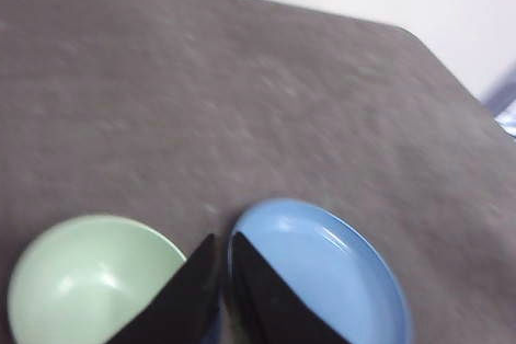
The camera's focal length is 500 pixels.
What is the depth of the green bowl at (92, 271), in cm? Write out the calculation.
Real size ≈ 12.7 cm
Edge pixels: (14, 339), (145, 225)
Size in the image = √((145 − 14)² + (339 − 225)²) = 174 px
Distance = focal length × real size ÷ size in the image = 500 × 12.7 ÷ 174 = 36.5 cm
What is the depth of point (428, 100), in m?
0.99
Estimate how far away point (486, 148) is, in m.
0.94
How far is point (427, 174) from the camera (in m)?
0.78
